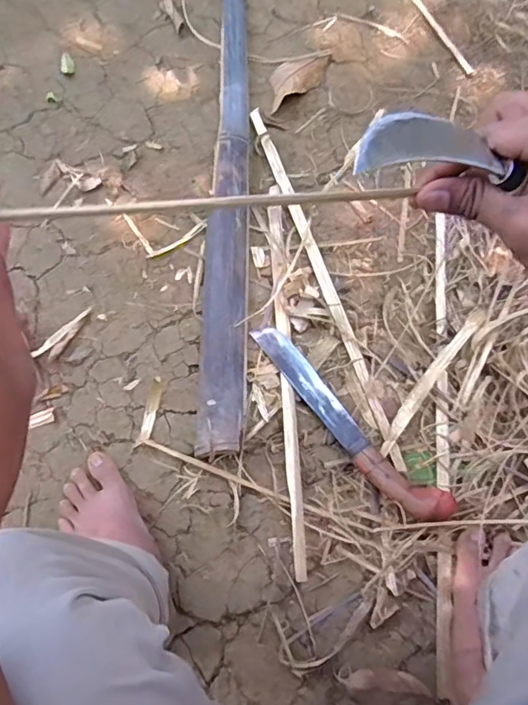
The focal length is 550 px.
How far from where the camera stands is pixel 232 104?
95.9 centimetres

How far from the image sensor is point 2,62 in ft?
3.505

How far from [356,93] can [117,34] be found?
19.37 inches

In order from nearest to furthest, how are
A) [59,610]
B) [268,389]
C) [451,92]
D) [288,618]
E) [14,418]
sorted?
[14,418]
[59,610]
[288,618]
[268,389]
[451,92]

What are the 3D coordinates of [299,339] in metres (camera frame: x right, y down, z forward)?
(0.051, -0.018, 0.789)

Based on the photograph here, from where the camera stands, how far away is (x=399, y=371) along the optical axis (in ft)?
2.505

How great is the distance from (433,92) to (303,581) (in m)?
0.853

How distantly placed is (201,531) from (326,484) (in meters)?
0.174

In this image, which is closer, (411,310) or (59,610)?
(59,610)

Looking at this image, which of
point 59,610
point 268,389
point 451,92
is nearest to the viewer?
point 59,610

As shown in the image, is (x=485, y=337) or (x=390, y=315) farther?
(x=390, y=315)

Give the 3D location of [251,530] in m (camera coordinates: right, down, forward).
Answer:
(-0.016, 0.230, 0.703)

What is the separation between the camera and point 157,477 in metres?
0.730

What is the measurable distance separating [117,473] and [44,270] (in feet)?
1.194

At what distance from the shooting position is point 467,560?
66.8 cm

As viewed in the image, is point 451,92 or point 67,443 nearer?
point 67,443

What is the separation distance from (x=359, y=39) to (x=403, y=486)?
853 mm

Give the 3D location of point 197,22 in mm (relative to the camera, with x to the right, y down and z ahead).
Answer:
(-131, -652, 1094)

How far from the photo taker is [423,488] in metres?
0.679

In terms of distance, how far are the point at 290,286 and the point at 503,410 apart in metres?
0.338

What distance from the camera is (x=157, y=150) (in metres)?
0.961

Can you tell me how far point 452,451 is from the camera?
28.14 inches

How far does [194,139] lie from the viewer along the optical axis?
96.8 cm
